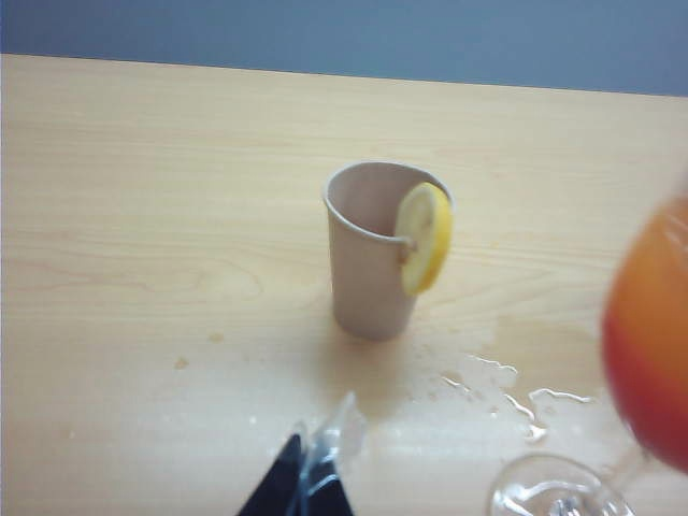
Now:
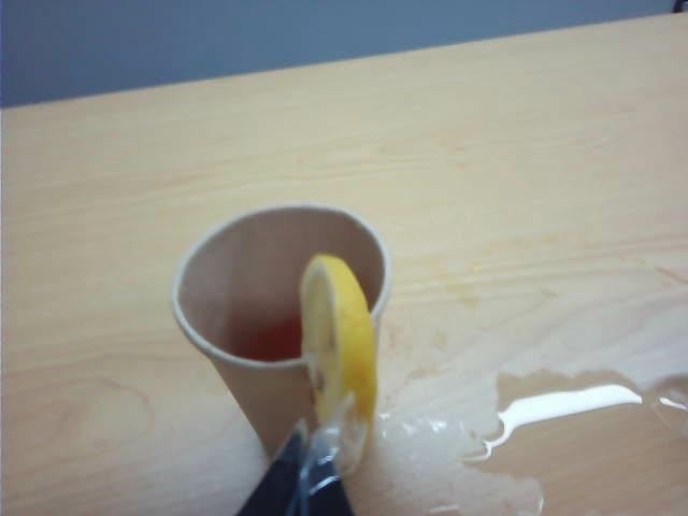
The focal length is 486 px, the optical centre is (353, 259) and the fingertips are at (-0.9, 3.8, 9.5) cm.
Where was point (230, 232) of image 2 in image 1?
[354, 170]
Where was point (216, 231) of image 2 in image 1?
[347, 167]
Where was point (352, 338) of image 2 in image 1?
[440, 217]
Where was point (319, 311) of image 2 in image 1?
[420, 209]
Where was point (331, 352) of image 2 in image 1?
[428, 227]
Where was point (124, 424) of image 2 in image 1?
[241, 289]
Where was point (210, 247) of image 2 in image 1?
[342, 175]
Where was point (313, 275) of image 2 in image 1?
[416, 194]
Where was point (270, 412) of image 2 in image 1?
[363, 274]
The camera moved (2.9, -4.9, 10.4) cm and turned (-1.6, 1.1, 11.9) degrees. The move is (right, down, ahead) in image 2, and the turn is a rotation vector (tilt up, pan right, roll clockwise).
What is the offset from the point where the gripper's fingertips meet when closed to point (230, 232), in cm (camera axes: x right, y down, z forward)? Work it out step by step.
Match in image 1: (354, 170)
Lens distortion: small
With the camera's turn undone = (354, 170) rotated by (1.6, -1.1, -11.9) degrees = (325, 159)
Parallax in x = 325 - 230 = 95 px
Pixels from centre = 325 - 353 = -28 px
Depth = (focal length * move right - pixels from centre * move ahead) / parallax = (486 * 2.9 - (-28) * 10.4) / 95 = (1409.4 - (-291.2)) / 95 = 1700.6 / 95 = 17.9 cm
Right of the camera = (x - centre x) * depth / focal length = (230 - 353) * 17.9 / 486 = -4.5 cm
Down from the camera = (y - centre y) * depth / focal length = (232 - 259) * 17.9 / 486 = -1.0 cm
Offset = (right, down, depth) - fingertips = (-4.5, -1.0, 17.9) - (-0.9, 3.8, 9.5) = (-3.6, -4.8, 8.4) cm
Would the fingertips close on that exact spot? no
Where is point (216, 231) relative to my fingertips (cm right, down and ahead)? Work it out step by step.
Match in image 1: (347, 167)
Lens distortion: small
With the camera's turn undone = (347, 167) rotated by (1.6, -1.1, -11.9) degrees = (317, 157)
Parallax in x = 317 - 216 = 101 px
Pixels from centre = 317 - 353 = -36 px
Depth = (focal length * move right - pixels from centre * move ahead) / parallax = (486 * 2.9 - (-36) * 10.4) / 101 = (1409.4 - (-374.4)) / 101 = 1783.8 / 101 = 17.7 cm
Right of the camera = (x - centre x) * depth / focal length = (216 - 353) * 17.7 / 486 = -5.0 cm
Down from the camera = (y - centre y) * depth / focal length = (231 - 259) * 17.7 / 486 = -1.0 cm
Offset = (right, down, depth) - fingertips = (-5.0, -1.0, 17.7) - (-0.9, 3.8, 9.5) = (-4.1, -4.8, 8.2) cm
Would the fingertips close on that exact spot? no
